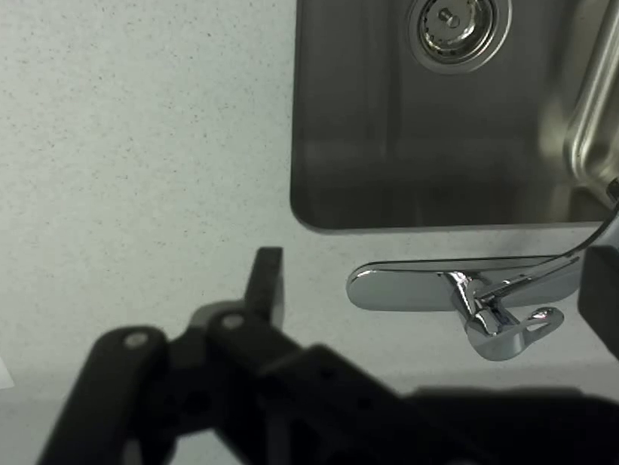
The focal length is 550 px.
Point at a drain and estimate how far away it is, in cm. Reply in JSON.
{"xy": [462, 5], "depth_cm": 59.3}
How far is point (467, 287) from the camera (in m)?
0.57
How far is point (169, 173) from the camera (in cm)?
48.0
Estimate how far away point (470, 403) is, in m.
0.09
